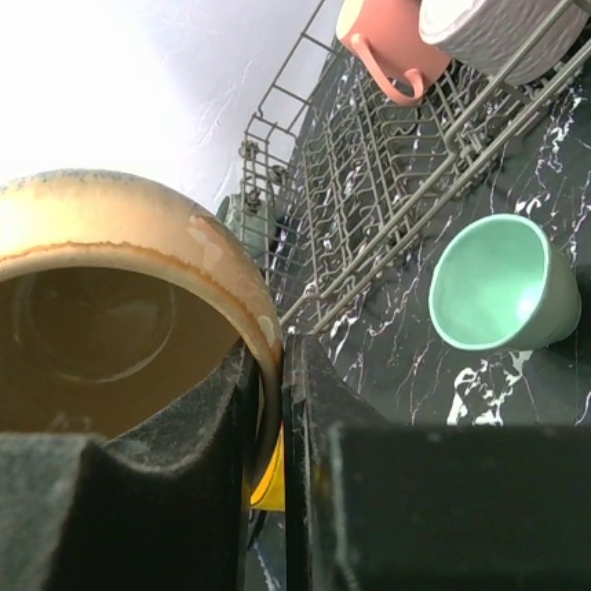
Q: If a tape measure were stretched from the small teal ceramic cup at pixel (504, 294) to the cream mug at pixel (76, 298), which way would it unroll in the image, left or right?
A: Left
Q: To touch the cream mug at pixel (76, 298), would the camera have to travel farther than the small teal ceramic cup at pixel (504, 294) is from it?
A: No
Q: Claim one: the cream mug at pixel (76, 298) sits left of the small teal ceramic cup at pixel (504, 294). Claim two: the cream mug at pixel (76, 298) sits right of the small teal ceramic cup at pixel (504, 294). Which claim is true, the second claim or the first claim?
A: The first claim
